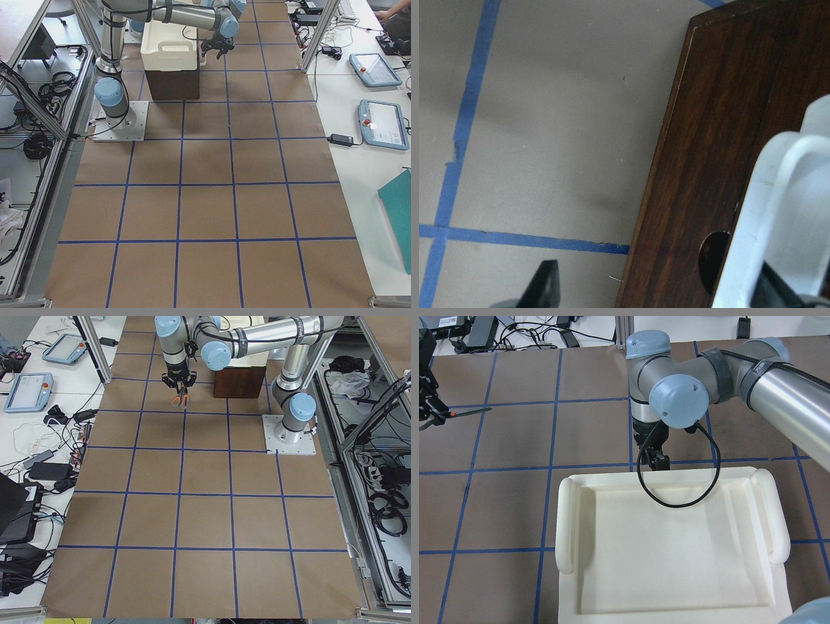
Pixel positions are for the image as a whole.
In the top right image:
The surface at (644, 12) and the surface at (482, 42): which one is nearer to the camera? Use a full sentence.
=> Between the surface at (644, 12) and the surface at (482, 42), the one closer to the camera is the surface at (482, 42).
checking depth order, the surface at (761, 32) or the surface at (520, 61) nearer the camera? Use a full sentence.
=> Between the surface at (761, 32) and the surface at (520, 61), the one closer to the camera is the surface at (761, 32).
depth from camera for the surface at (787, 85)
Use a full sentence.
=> From the look of it, the surface at (787, 85) is 6.4 inches from the camera.
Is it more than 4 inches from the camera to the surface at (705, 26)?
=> yes
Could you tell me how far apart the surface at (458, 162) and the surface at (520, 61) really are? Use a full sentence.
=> Taking depth into account, the surface at (458, 162) and the surface at (520, 61) are 3.4 inches apart.
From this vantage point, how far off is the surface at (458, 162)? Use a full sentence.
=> The surface at (458, 162) has a depth from the camera of 8.8 inches.
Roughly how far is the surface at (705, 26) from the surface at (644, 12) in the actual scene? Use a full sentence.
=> The distance from the surface at (705, 26) to the surface at (644, 12) is 2.1 inches.
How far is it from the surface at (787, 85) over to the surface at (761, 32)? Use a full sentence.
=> The surface at (787, 85) and the surface at (761, 32) sit about 1.8 inches from each other.
